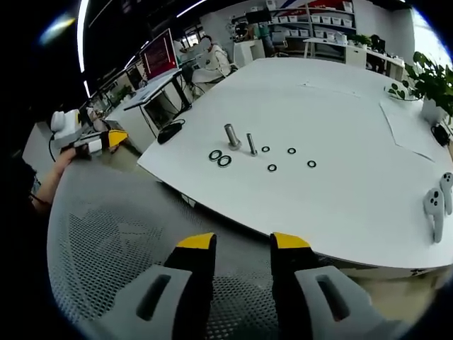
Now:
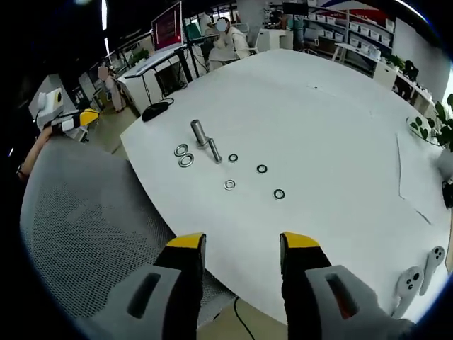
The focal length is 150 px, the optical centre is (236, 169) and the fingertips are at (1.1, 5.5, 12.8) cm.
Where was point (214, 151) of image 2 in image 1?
[252, 145]
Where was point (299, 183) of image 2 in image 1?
[323, 154]
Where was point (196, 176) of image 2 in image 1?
[239, 171]
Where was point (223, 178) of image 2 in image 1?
[264, 165]
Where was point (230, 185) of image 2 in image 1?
[272, 168]
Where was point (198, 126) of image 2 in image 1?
[231, 129]
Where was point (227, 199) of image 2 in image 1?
[274, 179]
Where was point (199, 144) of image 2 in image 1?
[232, 146]
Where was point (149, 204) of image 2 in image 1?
[193, 210]
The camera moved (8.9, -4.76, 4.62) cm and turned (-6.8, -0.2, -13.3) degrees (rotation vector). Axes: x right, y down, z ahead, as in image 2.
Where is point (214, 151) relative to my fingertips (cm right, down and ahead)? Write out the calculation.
Same point in image 1: (252, 145)
Lens distortion: small
Without the rotation = (252, 145) rotated by (6.8, 0.2, 13.3) degrees = (260, 131)
Disparity in x = 260 - 214 = 46 px
Pixels from centre = 260 - 236 = 24 px
Depth = (focal length * move right - pixels from centre * move ahead) / disparity = (150 * 8.9 - 24 * 4.62) / 46 = (1335 - 110.88) / 46 = 1224.12 / 46 = 26.6 cm
Right of the camera = (x - centre x) * depth / focal length = (214 - 236) * 26.6 / 150 = -3.9 cm
Down from the camera = (y - centre y) * depth / focal length = (151 - 169) * 26.6 / 150 = -3.2 cm
Offset = (right, down, depth) - fingertips = (-3.9, -3.2, 26.6) - (1.1, 5.5, 12.8) = (-5.0, -8.7, 13.8) cm
Between the fingers? no
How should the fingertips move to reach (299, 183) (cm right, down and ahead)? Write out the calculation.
Same point in image 1: (323, 154)
Lens distortion: too large to triangulate
Depth: about 24.0 cm
Right of the camera: about 10.8 cm
Down from the camera: about 2.4 cm
Offset = (right, down, depth) - fingertips = (10.8, 2.4, 24.0) - (1.1, 5.5, 12.8) = (9.7, -3.1, 11.2) cm
Between the fingers? no
